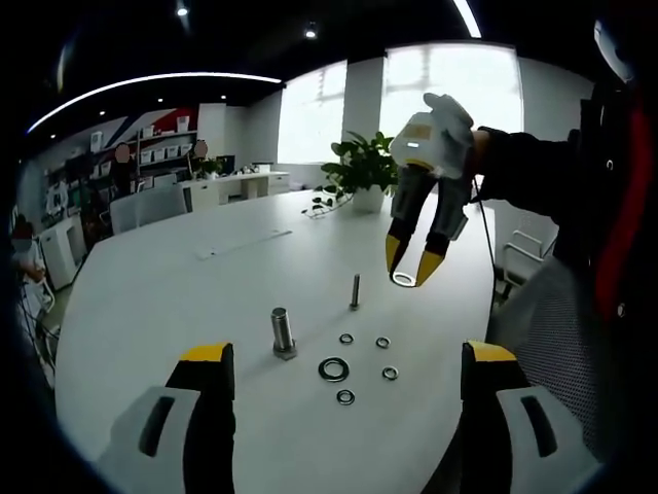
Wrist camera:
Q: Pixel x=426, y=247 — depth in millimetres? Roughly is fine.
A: 226
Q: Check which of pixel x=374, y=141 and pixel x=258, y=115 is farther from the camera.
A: pixel x=258, y=115
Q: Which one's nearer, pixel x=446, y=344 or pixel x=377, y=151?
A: pixel x=446, y=344
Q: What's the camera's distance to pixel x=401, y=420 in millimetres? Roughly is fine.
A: 167
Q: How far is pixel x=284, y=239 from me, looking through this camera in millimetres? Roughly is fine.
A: 607
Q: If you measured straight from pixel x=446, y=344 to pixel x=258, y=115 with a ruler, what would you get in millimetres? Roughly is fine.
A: 5331
